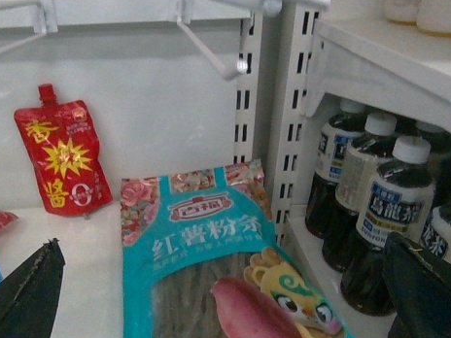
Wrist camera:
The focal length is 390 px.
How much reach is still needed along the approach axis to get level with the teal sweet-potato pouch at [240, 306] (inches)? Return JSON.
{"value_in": 6.0}
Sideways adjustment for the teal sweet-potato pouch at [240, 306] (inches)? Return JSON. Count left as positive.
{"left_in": -1.6}
